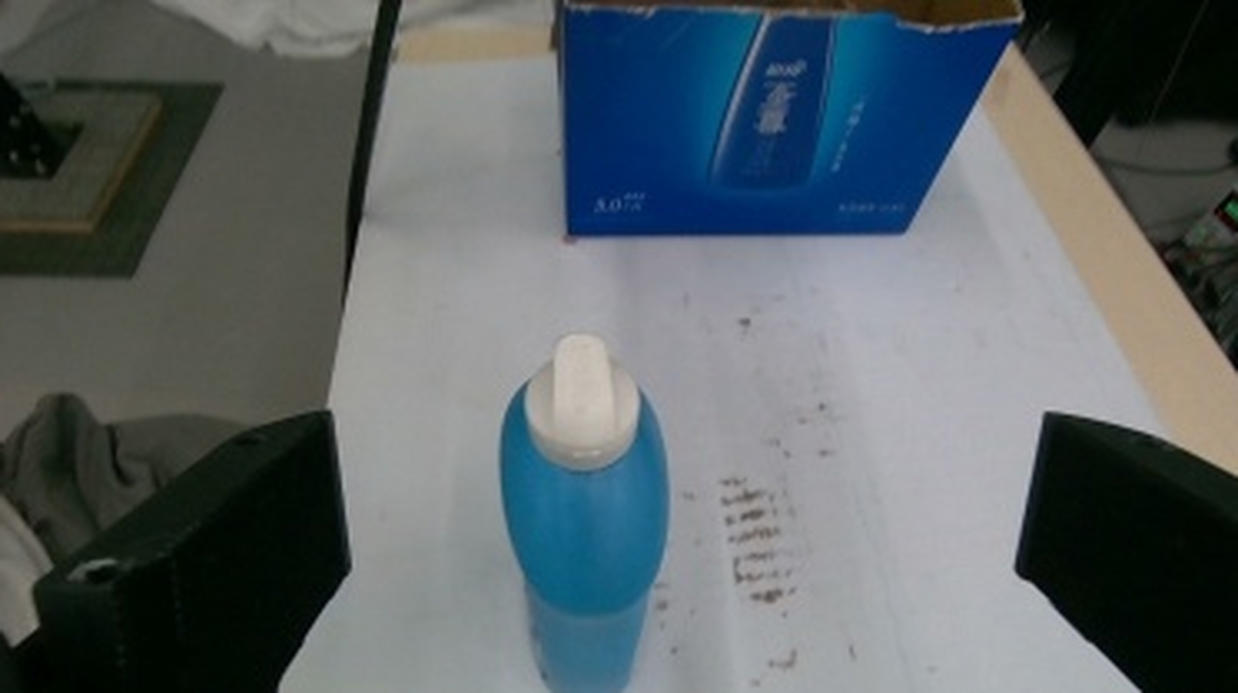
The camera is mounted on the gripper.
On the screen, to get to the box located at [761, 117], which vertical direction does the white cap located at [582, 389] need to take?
up
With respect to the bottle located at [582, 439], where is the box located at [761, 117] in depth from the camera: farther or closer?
farther
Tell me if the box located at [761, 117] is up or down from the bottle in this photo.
up
